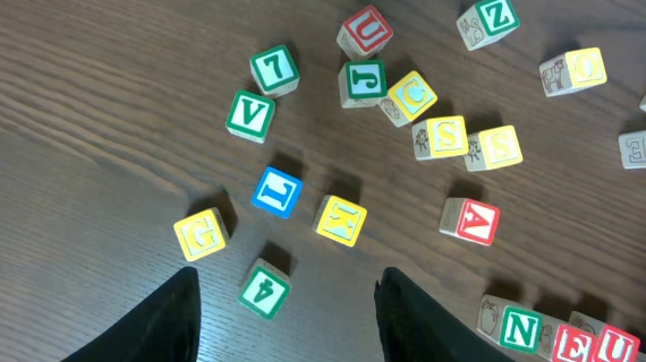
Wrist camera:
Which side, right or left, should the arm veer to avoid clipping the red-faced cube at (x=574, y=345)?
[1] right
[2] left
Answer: [2] left
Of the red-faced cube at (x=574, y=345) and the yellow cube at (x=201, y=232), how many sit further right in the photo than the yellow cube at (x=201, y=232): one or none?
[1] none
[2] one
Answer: [2] one
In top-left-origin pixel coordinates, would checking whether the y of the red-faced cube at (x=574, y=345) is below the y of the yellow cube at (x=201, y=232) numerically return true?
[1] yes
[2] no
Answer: [2] no
